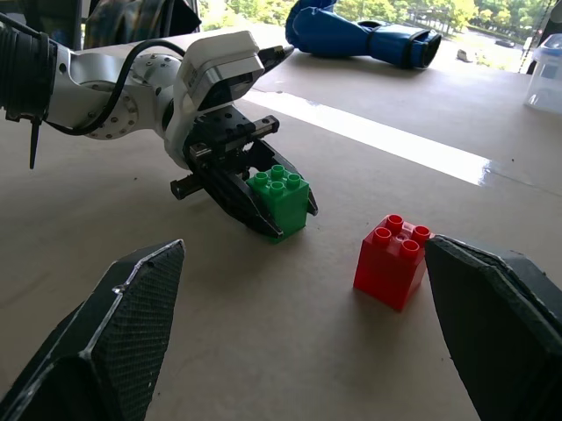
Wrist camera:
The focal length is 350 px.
Point to the red cube, then give the depth in millimetres. -> x=392, y=260, 187 millimetres
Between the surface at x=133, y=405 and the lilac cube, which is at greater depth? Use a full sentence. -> I can't tell, because I don't see any lilac cube.
